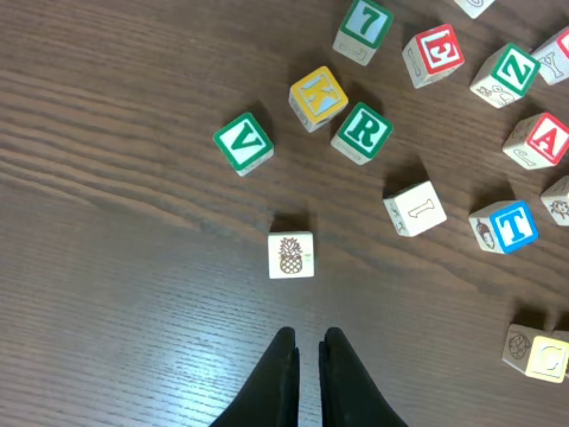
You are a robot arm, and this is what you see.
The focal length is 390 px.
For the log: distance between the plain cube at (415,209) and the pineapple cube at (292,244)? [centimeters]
about 8.9cm
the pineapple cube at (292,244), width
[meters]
about 0.029m
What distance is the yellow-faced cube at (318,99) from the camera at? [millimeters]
about 260mm
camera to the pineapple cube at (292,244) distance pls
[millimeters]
about 259mm
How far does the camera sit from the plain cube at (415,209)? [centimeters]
about 26.7cm
